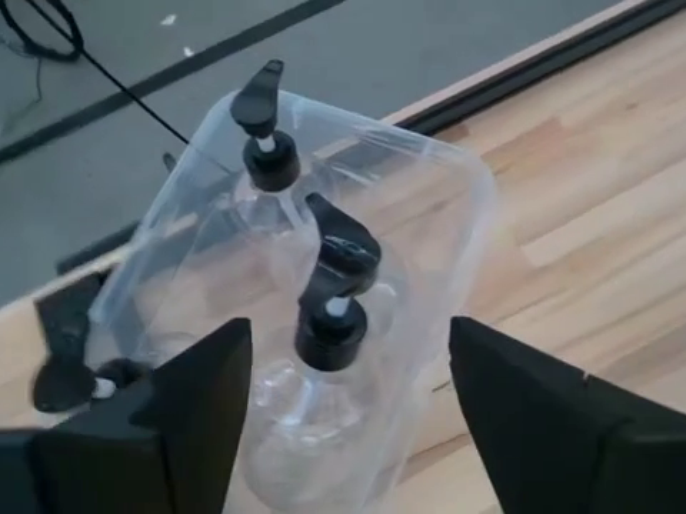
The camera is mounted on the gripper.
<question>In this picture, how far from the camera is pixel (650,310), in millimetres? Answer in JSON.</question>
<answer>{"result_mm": 390}</answer>
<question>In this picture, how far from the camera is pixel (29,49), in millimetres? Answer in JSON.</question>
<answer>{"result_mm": 1551}</answer>
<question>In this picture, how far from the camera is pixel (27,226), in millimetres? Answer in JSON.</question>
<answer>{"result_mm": 1380}</answer>
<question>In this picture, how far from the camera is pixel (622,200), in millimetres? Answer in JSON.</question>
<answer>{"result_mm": 421}</answer>
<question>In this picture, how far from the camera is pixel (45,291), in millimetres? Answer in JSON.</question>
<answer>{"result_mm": 398}</answer>
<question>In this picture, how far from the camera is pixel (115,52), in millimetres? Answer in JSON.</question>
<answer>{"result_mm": 1580}</answer>
